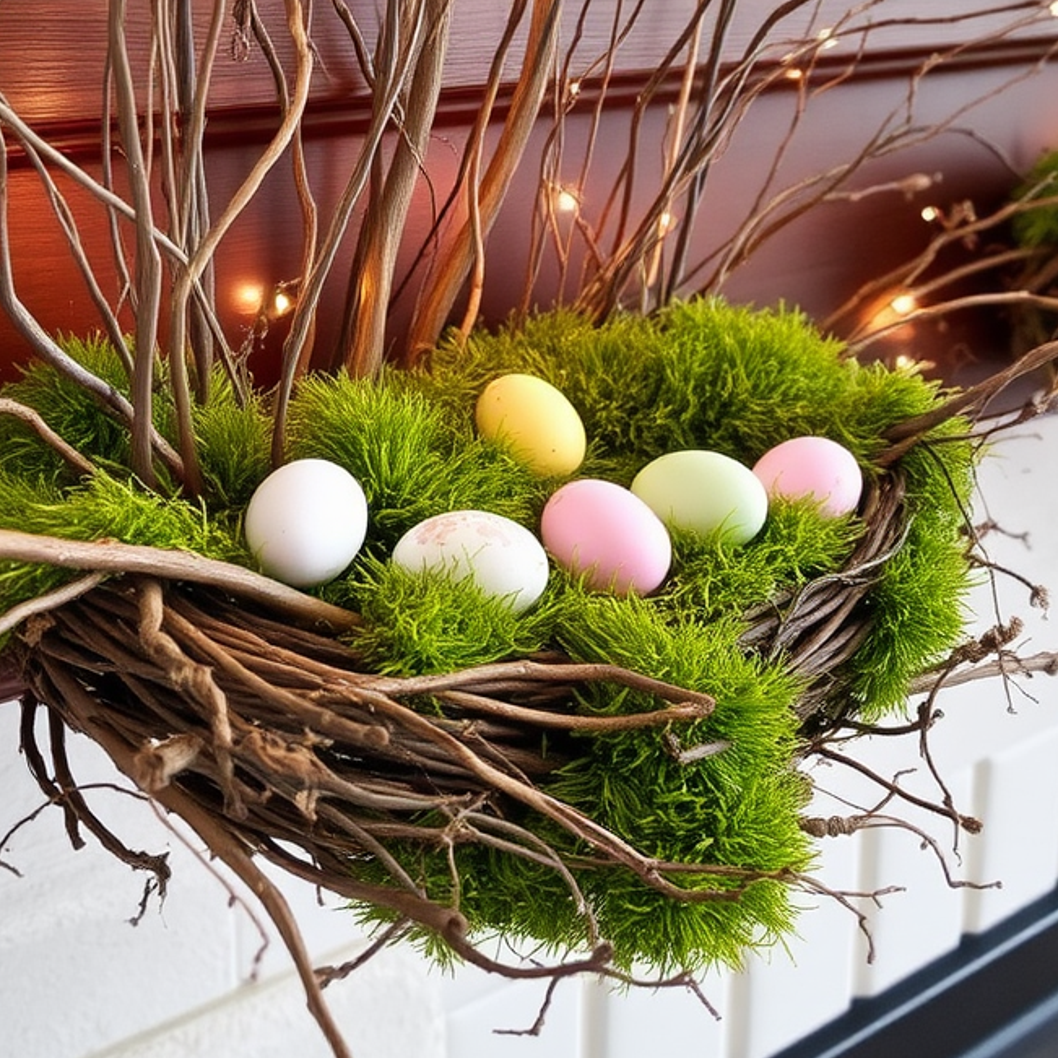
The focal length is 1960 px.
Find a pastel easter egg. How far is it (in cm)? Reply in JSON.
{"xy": [478, 555], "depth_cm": 68.8}
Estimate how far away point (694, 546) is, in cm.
75.3
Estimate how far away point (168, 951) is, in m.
1.006
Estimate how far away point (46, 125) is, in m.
0.822
